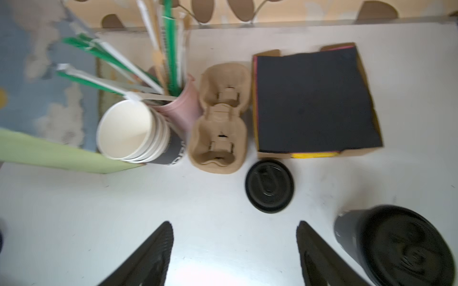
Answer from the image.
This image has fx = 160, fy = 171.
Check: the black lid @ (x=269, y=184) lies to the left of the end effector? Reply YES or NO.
NO

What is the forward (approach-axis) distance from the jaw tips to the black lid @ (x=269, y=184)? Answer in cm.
16.0 cm

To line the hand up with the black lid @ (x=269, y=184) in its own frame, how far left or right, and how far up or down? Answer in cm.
right by 6.6 cm; down by 10.2 cm

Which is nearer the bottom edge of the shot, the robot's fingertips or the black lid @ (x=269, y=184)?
the robot's fingertips

